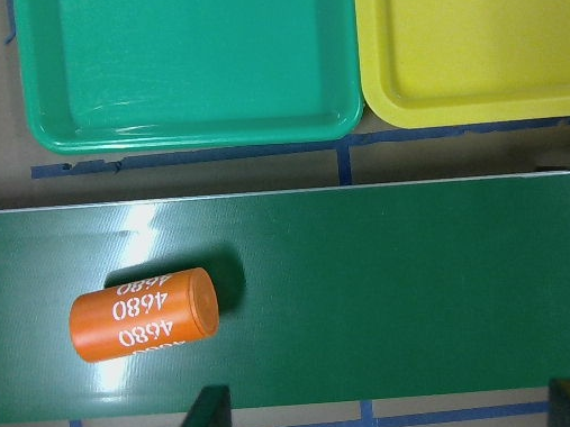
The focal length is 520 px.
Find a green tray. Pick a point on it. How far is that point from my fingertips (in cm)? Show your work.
Where the fingertips would meet: pixel (386, 397), depth: about 16.0 cm
Green tray: pixel (166, 42), depth: about 40.4 cm
Forward = object depth - fingertip depth = 40.4 - 16.0 = 24.4 cm
Right of the fingertips: about -15.4 cm
Down from the fingertips: about -18.5 cm
Straight-line distance = sqrt(forward^2 + right^2 + down^2) = sqrt(24.4^2 + (-15.4)^2 + (-18.5)^2) = 34.3 cm
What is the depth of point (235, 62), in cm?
40.6
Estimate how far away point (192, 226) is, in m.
0.353
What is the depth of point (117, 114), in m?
0.408
